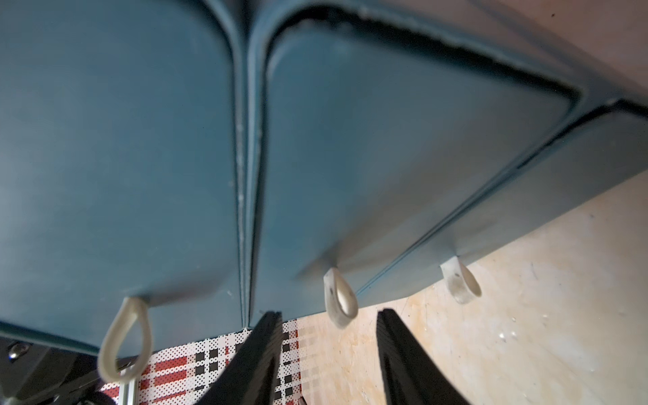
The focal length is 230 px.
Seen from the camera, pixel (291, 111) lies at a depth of 39 millimetres.
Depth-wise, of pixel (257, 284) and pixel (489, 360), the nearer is pixel (257, 284).
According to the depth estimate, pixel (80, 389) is 153 millimetres from the camera.
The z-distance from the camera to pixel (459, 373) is 172 millimetres.
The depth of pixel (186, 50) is 33 millimetres.
